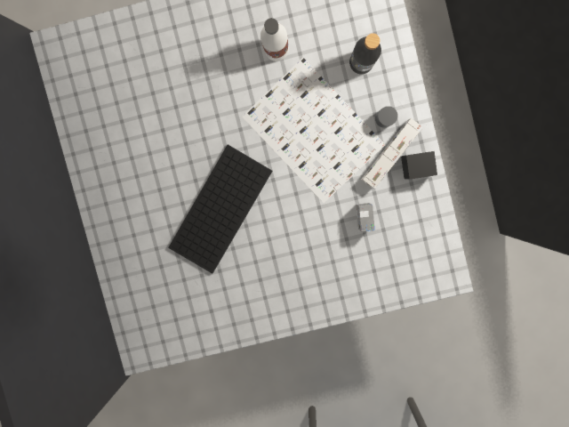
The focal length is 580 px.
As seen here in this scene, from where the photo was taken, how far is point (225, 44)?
56.27 inches

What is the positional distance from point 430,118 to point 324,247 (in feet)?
1.352

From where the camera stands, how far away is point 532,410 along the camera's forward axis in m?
2.213

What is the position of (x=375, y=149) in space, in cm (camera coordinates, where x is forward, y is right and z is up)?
(143.5, 22.6, 16.0)

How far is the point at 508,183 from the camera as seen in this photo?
1.941 metres

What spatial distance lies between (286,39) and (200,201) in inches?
17.49

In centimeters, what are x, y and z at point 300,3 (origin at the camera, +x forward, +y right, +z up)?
(141.6, 4.0, 51.5)

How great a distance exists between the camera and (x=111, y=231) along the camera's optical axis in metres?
1.473

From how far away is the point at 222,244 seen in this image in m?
1.448

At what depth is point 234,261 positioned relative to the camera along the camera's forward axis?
4.816ft

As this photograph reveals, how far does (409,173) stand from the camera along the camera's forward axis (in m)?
1.361

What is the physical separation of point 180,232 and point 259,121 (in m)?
0.340

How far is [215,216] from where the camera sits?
56.97 inches

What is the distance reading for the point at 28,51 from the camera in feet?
4.616

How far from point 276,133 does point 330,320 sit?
1.609 ft

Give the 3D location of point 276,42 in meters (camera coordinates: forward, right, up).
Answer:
(1.263, -0.018, 0.374)

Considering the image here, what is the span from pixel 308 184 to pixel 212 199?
0.789ft

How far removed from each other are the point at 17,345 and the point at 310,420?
132.3cm
